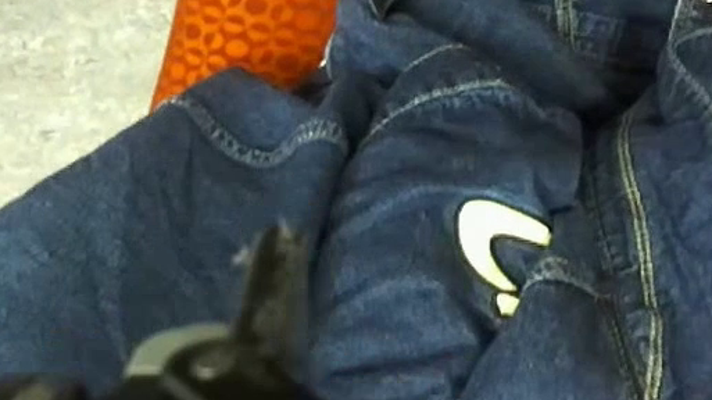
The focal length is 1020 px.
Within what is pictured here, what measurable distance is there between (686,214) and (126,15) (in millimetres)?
913

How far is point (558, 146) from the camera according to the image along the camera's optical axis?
0.460m

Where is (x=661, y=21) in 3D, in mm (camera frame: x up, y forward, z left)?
(107, 599, -183)

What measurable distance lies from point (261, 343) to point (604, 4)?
0.487m

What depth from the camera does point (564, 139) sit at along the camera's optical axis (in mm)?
466

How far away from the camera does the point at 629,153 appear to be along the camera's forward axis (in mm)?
474

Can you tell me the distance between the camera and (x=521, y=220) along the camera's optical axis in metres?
0.442

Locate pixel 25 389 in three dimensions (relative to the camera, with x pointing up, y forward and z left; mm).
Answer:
(-20, 110, 35)

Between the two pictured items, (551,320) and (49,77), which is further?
(49,77)

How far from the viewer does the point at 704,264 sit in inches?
17.55

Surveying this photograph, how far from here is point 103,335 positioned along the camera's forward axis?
0.393 metres

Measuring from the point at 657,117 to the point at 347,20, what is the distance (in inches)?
6.70

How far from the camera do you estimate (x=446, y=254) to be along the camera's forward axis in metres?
0.444

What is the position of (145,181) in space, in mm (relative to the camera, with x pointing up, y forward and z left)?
(9, 453, 93)

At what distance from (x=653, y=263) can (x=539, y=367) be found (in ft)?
0.279

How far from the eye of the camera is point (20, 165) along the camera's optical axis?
1.330m

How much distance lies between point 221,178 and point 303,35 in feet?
0.458

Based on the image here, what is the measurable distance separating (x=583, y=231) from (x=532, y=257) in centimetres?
2.6

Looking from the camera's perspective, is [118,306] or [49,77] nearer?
[118,306]

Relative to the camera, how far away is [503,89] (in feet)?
1.616
